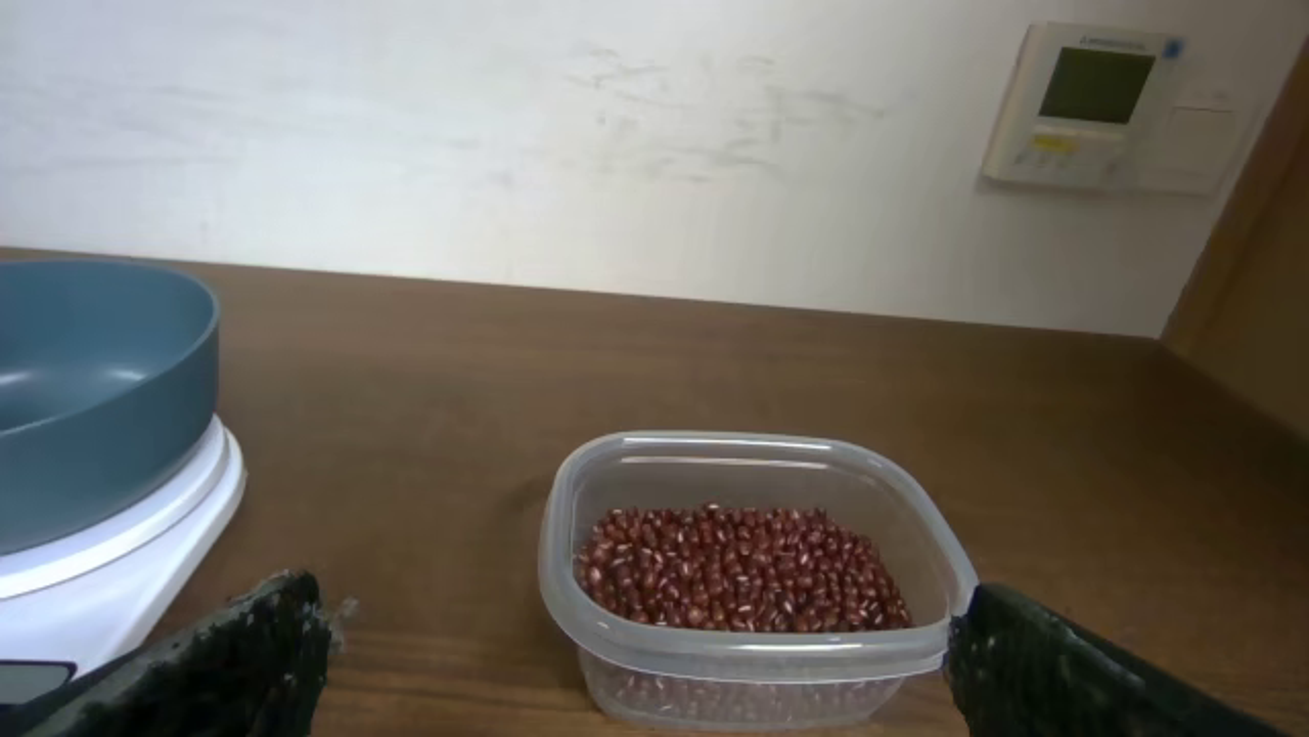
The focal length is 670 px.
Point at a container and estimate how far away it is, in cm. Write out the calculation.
Location: (684, 678)
Endpoints: (540, 581), (974, 581)
Apparent size = 974 - 540 = 434 px
Actual size ≈ 15.7 cm
Depth = focal length × actual size / apparent size = 670 × 15.7 / 434 = 24.2 cm
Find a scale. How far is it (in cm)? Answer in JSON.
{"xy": [88, 584], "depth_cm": 26.1}
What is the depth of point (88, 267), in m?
0.334
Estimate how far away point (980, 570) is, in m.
0.353
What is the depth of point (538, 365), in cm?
49.7
